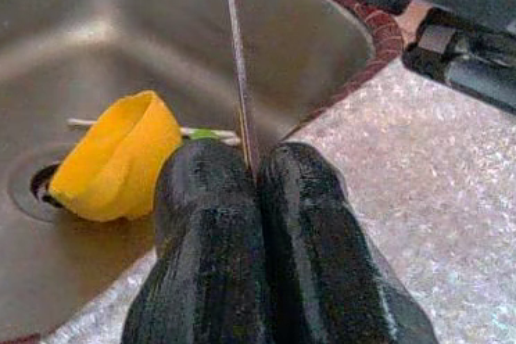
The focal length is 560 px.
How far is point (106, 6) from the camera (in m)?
0.567
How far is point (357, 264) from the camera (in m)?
0.065
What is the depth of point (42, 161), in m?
0.462
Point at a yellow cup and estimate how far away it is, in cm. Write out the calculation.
Position in the image: (104, 182)
Opposite edges: (82, 215), (169, 111)
Apparent size = √((169 − 82)² + (215 − 111)²) = 136 px
Real size ≈ 10.0 cm
Depth = focal length × real size ÷ apparent size = 560 × 10.0 ÷ 136 = 41.2 cm
